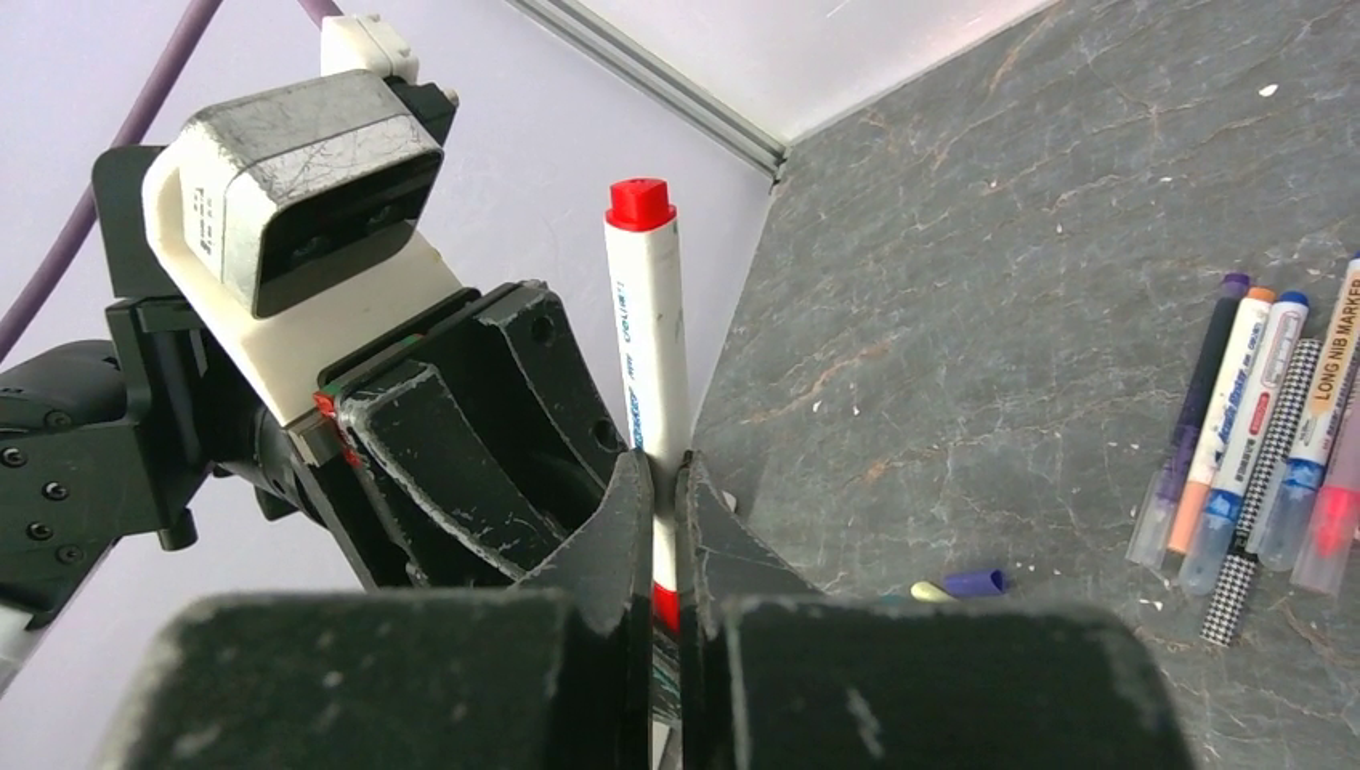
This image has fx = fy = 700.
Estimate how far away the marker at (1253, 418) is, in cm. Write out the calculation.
Physical size: about 13.5 cm
Edge pixels: (1192, 594), (1297, 292)
Apparent size = sqrt((1297 - 1192)^2 + (594 - 292)^2) = 320 px
Distance from the camera = focal length * physical size / apparent size = 700 * 13.5 / 320 = 29.5 cm
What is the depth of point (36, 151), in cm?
52.9
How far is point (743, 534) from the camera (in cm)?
9.7
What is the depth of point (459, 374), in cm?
17.2
